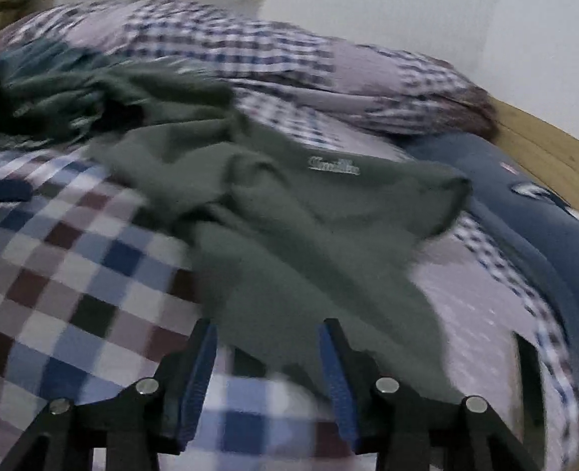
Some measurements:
Checking the point at (151, 80) against the point at (337, 111), the farther from the camera turns out to be the point at (337, 111).
Between the point at (75, 130) and the point at (183, 219), the one that comes first in depth is the point at (183, 219).
Checking the point at (115, 434) against the point at (373, 43), the one with less depth is the point at (115, 434).
The distance from the point at (75, 130) to the point at (183, 219) is 22.9 cm.
From the point at (151, 80) to the point at (182, 303) it is 34.0 cm.
